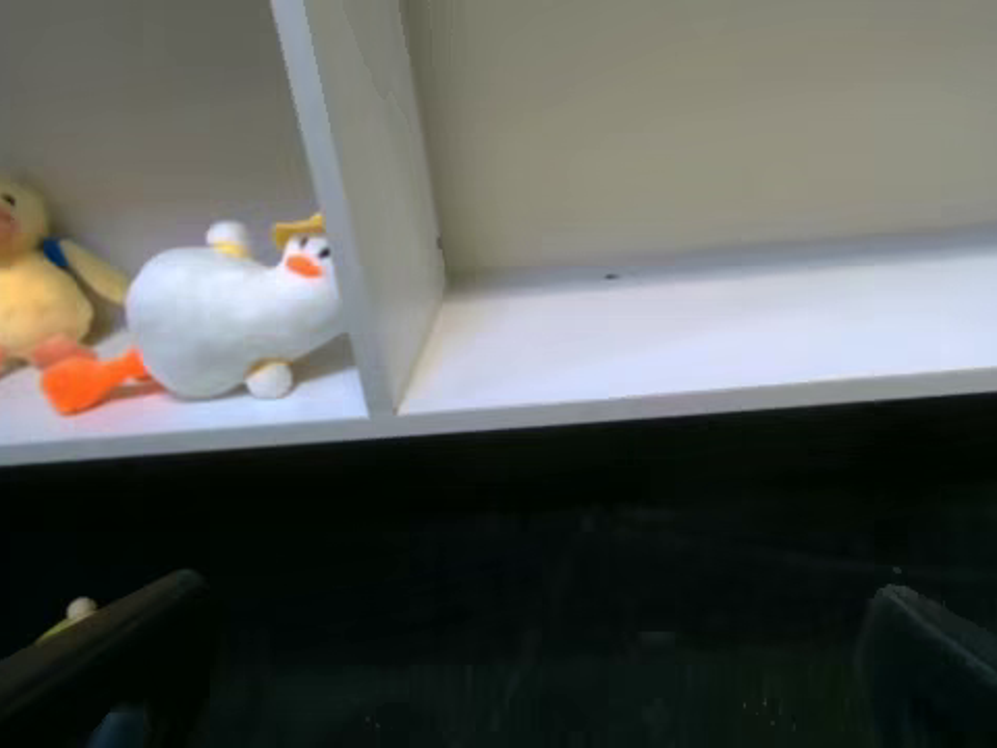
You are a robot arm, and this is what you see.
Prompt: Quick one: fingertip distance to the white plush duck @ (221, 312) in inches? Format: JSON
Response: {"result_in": 11.2}

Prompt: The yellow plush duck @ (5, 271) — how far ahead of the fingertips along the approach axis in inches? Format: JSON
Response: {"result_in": 11.9}

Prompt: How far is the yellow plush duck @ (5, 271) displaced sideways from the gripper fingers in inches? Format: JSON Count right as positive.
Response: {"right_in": -12.7}

